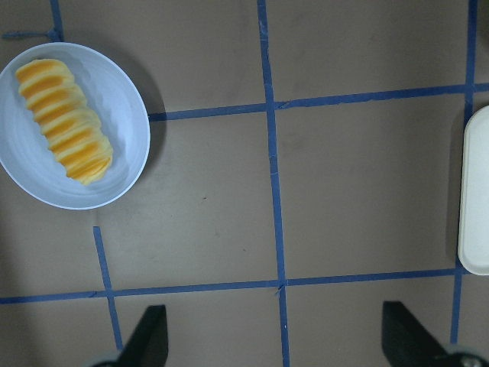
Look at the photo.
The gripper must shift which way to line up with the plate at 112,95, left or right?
left
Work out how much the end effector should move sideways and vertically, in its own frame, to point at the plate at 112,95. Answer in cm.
left: 17.8 cm, then up: 13.4 cm
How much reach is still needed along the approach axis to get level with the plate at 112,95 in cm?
29.6 cm
